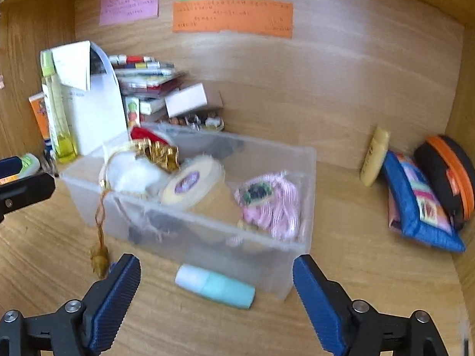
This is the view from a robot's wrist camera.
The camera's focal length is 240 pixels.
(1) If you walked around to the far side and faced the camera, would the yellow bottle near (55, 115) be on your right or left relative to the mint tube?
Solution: right
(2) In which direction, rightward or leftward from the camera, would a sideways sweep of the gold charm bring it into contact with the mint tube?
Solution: rightward
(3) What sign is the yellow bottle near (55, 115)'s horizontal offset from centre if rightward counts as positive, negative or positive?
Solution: negative
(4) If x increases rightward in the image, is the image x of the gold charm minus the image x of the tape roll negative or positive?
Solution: negative
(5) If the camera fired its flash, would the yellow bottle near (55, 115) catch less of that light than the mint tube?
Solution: yes
